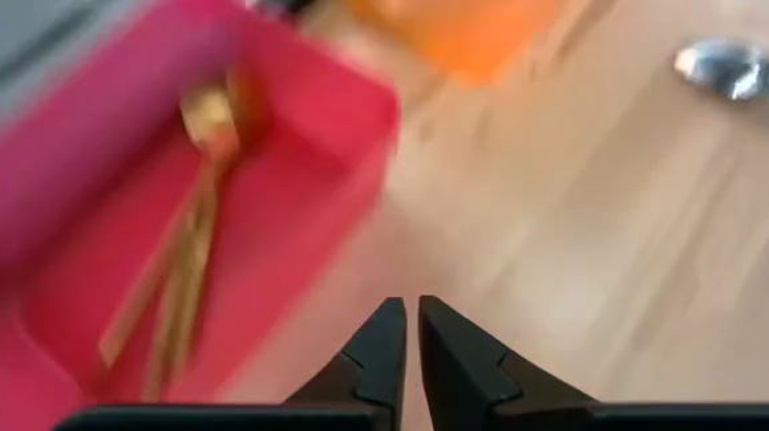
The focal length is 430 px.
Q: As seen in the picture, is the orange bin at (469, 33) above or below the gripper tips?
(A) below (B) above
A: B
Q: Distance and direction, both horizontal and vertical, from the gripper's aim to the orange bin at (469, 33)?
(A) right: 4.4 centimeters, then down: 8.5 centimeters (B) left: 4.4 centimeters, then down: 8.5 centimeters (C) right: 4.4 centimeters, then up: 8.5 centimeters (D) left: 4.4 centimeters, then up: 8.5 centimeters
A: C
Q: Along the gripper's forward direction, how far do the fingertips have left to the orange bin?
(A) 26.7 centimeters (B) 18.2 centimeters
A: B
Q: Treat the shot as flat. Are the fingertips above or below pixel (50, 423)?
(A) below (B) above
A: B
